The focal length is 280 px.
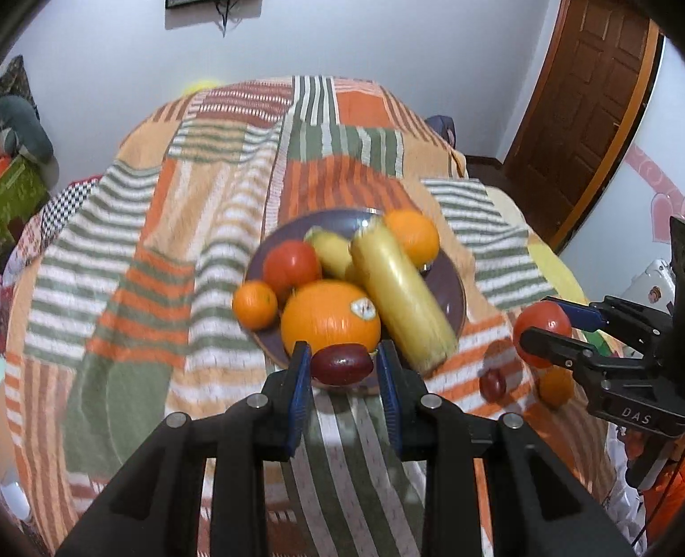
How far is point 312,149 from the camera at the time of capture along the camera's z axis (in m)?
0.385

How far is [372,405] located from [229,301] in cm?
13.5

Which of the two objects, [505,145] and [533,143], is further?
[505,145]

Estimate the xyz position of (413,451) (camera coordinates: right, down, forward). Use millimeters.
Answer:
(19, 46, 60)

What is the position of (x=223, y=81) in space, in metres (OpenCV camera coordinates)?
(-0.524, -0.865, 0.888)

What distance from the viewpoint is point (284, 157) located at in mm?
354

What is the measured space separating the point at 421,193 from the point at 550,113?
191.9cm

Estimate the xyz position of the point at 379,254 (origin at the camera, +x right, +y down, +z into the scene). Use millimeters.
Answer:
(25, -16, 182)

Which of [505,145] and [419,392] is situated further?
[505,145]

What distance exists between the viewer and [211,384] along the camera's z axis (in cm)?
16.5

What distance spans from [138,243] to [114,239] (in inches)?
1.33

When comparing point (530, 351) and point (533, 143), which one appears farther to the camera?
point (533, 143)

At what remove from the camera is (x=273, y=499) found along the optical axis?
125 mm

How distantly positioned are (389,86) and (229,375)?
59.45 inches

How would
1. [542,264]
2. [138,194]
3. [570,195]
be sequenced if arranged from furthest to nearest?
[570,195]
[542,264]
[138,194]

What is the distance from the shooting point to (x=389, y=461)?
150 mm

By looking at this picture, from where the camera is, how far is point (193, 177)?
0.322 metres

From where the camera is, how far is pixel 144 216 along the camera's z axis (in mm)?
268

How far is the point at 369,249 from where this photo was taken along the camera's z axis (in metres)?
0.184

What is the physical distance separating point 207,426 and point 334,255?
17.6cm

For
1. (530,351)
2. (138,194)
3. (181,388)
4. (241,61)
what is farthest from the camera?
(241,61)

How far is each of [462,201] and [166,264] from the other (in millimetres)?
377

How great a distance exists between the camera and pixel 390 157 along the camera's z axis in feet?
1.388
